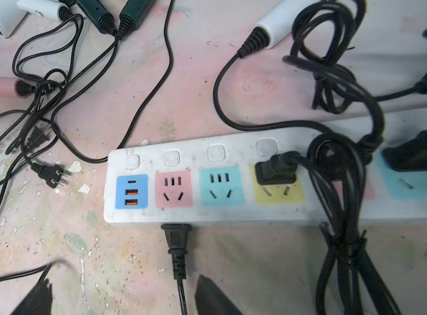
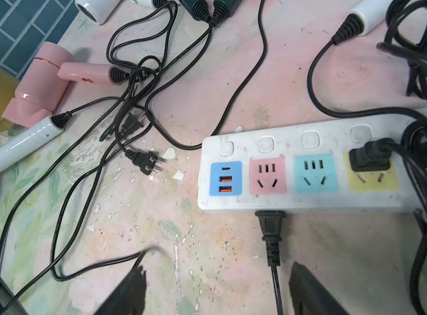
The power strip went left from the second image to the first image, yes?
yes
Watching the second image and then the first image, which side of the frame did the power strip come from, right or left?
right
